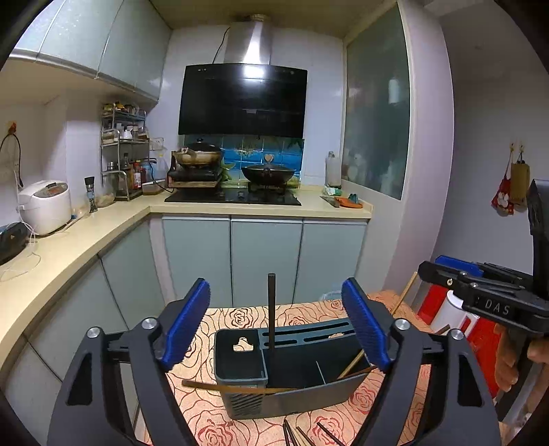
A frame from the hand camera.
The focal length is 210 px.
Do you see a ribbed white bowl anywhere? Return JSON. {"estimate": false}
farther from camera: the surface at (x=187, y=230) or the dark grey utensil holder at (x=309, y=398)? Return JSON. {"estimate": "surface at (x=187, y=230)"}
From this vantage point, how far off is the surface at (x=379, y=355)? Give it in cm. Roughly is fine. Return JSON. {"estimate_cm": 6}
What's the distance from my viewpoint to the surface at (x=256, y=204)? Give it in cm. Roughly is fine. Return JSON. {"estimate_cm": 107}
